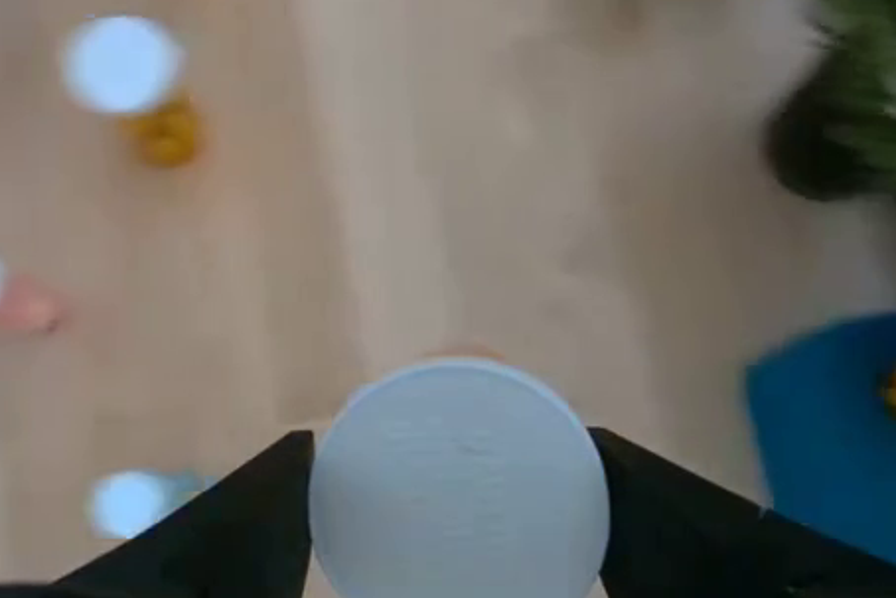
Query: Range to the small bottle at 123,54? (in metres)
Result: It's roughly 0.276 m from the lens.
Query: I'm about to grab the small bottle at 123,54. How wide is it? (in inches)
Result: 1.6 in, roughly.
